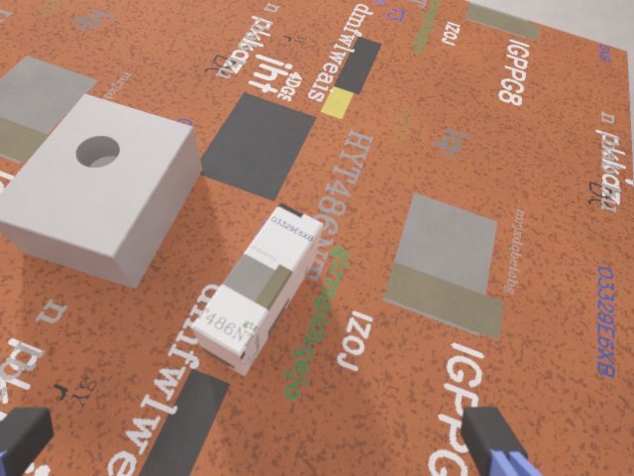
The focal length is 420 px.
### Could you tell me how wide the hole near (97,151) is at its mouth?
0.015 m

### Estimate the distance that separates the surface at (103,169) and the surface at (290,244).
0.075 m

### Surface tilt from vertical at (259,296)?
90°

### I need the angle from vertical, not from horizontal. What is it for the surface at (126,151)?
90°

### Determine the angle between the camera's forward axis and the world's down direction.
30°

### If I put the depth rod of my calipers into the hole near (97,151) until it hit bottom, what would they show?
0.012 m

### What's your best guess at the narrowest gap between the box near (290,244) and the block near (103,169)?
0.036 m

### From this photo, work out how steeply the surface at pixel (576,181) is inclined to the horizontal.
0°

